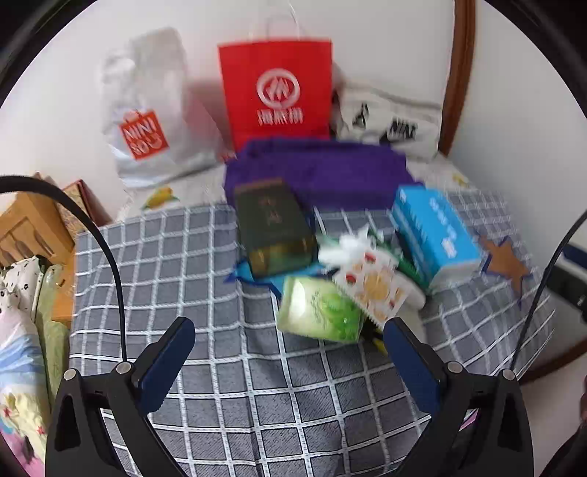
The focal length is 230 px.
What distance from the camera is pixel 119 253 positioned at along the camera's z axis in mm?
304

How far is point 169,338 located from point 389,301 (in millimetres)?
175

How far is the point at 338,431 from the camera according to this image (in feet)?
0.557

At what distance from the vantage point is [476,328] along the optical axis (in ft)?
0.717

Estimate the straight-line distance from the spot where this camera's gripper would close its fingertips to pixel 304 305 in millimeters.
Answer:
66

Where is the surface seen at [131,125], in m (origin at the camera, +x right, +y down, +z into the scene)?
(-0.288, -0.236, 0.285)

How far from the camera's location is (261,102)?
39.3 centimetres

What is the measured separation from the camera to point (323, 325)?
0.186m

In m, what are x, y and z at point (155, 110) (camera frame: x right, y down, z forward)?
(-0.234, -0.253, 0.282)

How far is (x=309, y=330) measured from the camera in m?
0.187

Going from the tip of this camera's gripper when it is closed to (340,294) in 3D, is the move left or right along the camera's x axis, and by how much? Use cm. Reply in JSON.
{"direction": "right", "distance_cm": 4.5}

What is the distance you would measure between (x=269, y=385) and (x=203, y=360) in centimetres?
7.8

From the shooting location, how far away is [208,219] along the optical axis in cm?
33.8

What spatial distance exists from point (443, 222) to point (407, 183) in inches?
5.87

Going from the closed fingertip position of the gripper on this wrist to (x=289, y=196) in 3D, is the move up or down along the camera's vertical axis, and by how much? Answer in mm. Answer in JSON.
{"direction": "up", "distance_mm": 112}

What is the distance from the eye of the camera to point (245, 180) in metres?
0.361

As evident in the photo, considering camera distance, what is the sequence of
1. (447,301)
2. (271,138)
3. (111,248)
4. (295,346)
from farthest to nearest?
(271,138)
(111,248)
(447,301)
(295,346)

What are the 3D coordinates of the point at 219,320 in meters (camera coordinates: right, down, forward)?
(-0.082, 0.076, 0.246)

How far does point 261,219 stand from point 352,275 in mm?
130

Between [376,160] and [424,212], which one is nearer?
[424,212]

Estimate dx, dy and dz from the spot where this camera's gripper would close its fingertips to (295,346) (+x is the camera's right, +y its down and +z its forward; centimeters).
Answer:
(0.6, 6.4, 10.0)

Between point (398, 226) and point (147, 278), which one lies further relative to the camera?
point (398, 226)

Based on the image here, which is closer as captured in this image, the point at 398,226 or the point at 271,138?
the point at 398,226

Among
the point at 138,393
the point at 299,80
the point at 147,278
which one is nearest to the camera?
the point at 138,393

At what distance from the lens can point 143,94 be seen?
25.4 centimetres

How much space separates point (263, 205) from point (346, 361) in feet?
0.687

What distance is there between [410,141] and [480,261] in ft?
1.249
